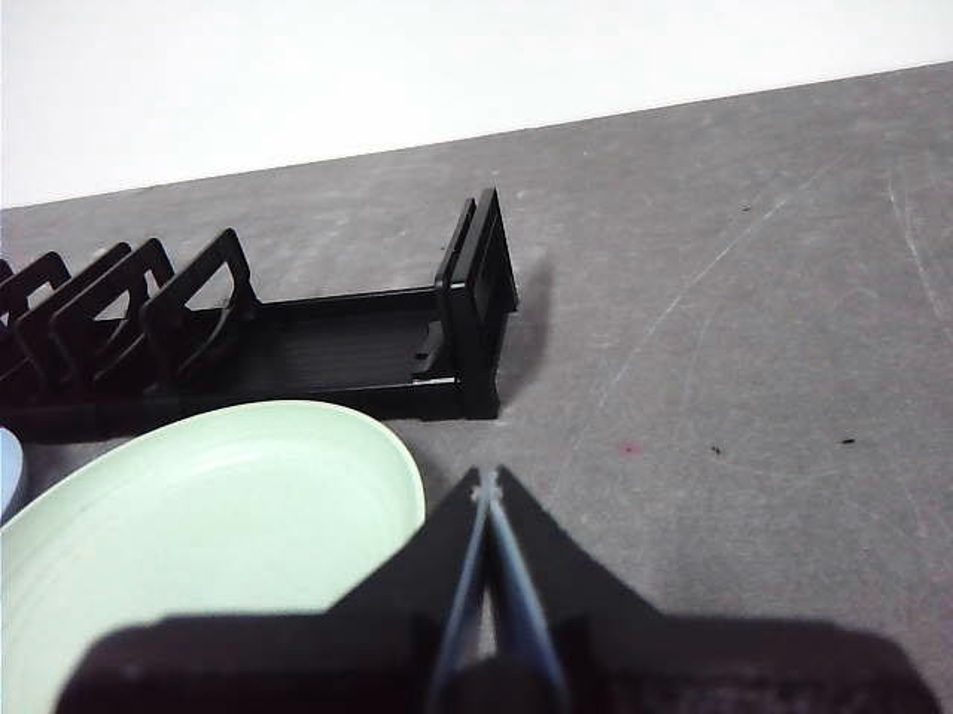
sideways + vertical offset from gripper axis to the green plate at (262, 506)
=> It's 11 cm left and 11 cm down in the gripper's frame.
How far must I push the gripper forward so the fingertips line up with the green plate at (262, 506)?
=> About 16 cm along the axis.
